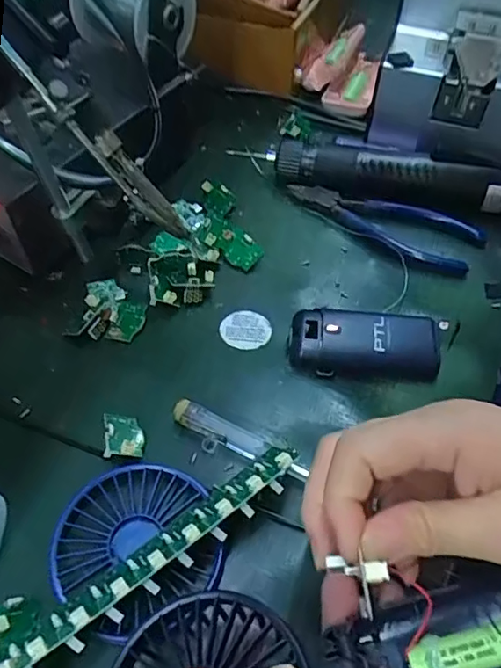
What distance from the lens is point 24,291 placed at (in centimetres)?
38.6

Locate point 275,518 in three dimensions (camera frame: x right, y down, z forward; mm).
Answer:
(14, 100, 295)

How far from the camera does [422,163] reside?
1.381 feet

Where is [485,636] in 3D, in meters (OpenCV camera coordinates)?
(0.090, 0.116, 0.205)

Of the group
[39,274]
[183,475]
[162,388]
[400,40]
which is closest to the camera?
[183,475]

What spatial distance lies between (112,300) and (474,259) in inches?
10.41

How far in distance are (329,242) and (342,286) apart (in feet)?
0.140

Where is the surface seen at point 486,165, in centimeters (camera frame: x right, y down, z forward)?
(17.6, -12.5, 41.4)

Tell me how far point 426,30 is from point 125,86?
0.236 metres

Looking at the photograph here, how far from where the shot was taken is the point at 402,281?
0.398 meters

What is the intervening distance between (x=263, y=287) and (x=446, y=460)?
0.700 ft

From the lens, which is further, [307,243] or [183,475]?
[307,243]

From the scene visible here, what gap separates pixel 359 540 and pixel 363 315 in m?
0.180

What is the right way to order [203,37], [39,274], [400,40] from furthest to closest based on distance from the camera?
[203,37]
[400,40]
[39,274]

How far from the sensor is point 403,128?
17.87 inches

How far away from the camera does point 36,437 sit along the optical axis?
32.6cm

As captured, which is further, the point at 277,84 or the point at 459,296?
the point at 277,84

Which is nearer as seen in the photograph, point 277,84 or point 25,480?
point 25,480

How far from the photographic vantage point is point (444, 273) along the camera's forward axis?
40.3 centimetres

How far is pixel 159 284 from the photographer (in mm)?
373

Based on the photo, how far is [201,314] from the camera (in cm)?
38.0

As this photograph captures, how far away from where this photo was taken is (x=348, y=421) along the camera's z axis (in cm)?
32.5

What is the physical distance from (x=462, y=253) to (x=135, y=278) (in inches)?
9.54
